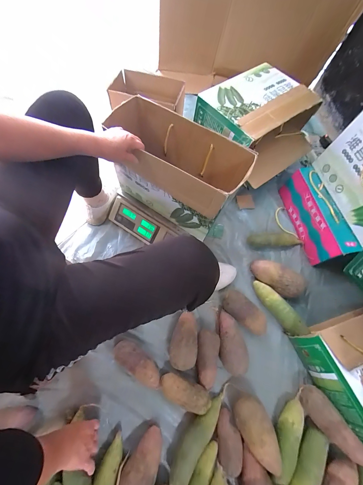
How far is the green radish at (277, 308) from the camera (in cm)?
67.0
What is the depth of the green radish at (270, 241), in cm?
76.1
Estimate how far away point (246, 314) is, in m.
0.624
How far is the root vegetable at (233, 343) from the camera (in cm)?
61.1
